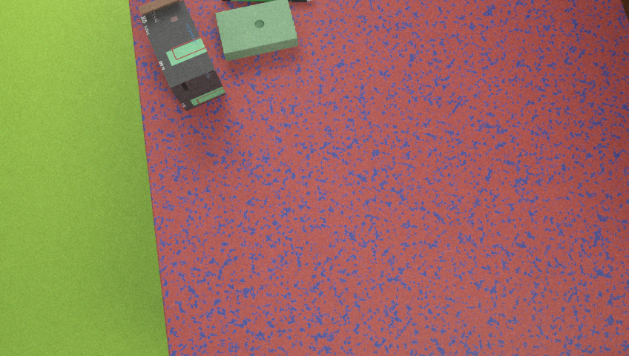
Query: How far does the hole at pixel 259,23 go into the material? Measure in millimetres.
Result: 5 millimetres
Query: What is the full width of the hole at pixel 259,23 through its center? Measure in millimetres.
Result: 12 millimetres
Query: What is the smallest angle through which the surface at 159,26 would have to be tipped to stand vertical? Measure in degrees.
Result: 90 deg
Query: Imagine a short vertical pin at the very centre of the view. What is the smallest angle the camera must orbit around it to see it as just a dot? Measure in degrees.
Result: 13 deg
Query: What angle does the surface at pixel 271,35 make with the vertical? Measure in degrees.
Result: 90 deg
